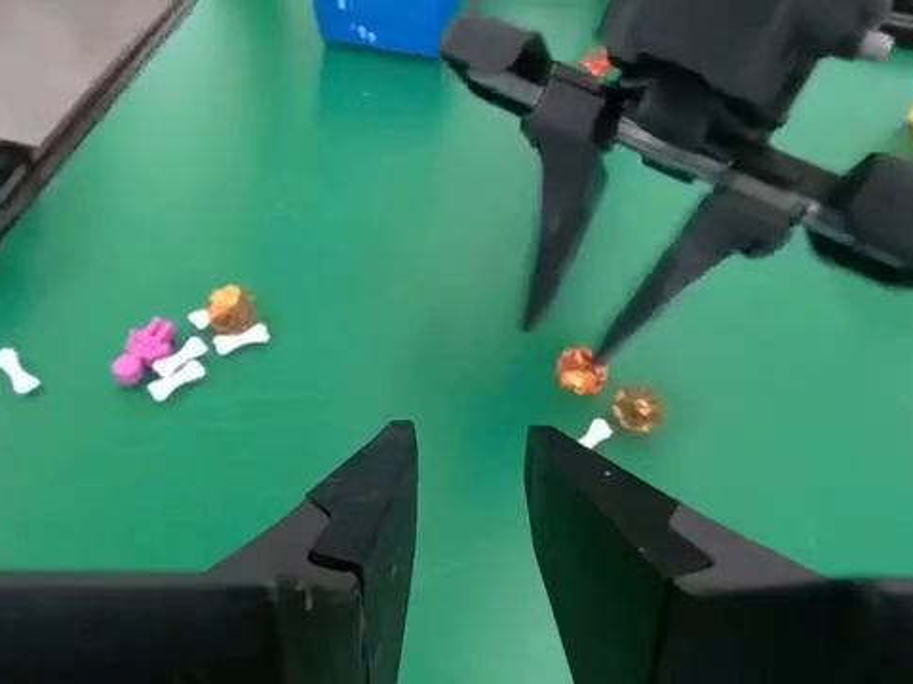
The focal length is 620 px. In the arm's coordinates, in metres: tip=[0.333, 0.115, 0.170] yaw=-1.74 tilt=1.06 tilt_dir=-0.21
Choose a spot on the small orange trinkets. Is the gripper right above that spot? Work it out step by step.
Small orange trinkets: pixel (577, 373)
Spot straight below the gripper: (417, 665)
Error right in the picture ≈ 0.077 m
Error up in the picture ≈ 0.131 m
Picture right, in the arm's axes = (cos(yaw), sin(yaw)) = (cos(-1.74), sin(-1.74)) = (-0.168, -0.986)
Picture up, in the arm's axes = (-sin(yaw), cos(yaw)) = (0.986, -0.168)
Move = error right * picture right + error up * picture up = 0.077 * (-0.168, -0.986) + 0.131 * (0.986, -0.168) = (0.116, -0.098) m
New position = tip + move = (0.333, 0.115) + (0.116, -0.098) = (0.449, 0.017) m
Length of the move = sqrt(0.116^2 + (-0.098)^2) = 0.152 m
Lined up (within 0.02 m)? 0.152 >= 0.02, so no
